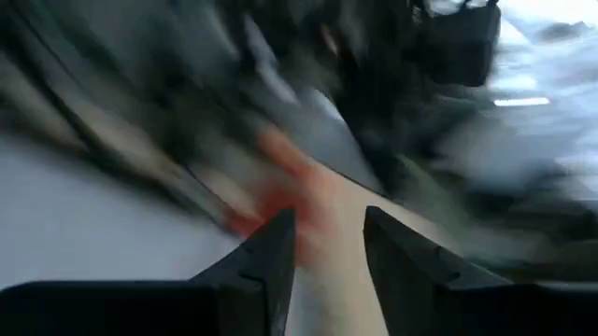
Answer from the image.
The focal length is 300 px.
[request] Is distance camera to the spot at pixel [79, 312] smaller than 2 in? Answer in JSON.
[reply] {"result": true}
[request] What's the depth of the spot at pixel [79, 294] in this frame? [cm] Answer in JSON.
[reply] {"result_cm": 3.5}
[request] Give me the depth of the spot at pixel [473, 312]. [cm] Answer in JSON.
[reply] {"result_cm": 4.8}
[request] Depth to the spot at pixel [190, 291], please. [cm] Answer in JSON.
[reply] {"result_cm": 3.5}
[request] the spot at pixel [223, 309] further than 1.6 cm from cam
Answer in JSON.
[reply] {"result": true}
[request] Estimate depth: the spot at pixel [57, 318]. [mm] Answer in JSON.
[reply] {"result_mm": 36}
